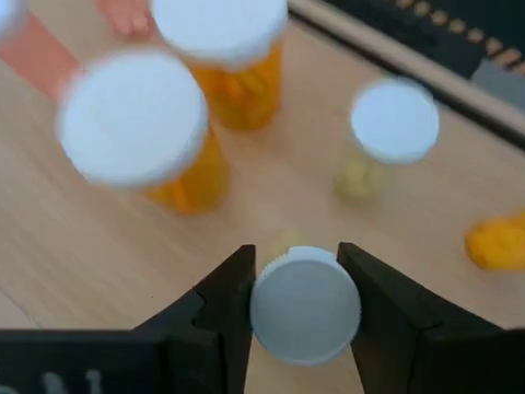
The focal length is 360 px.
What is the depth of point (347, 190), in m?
0.162
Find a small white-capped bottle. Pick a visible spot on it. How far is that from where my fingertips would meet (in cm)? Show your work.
Where the fingertips would meet: at (297, 259), depth: about 10.9 cm
Small white-capped bottle: at (306, 303), depth: about 8.7 cm
Forward = object depth - fingertip depth = 8.7 - 10.9 = -2.2 cm
Right of the fingertips: about 0.0 cm
Down from the fingertips: about 0.7 cm
Straight-line distance = sqrt(forward^2 + right^2 + down^2) = sqrt((-2.2)^2 + 0.0^2 + 0.7^2) = 2.3 cm
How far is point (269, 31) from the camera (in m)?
0.113
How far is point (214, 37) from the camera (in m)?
0.113
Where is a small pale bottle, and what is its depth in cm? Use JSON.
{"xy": [388, 134], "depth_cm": 10.6}
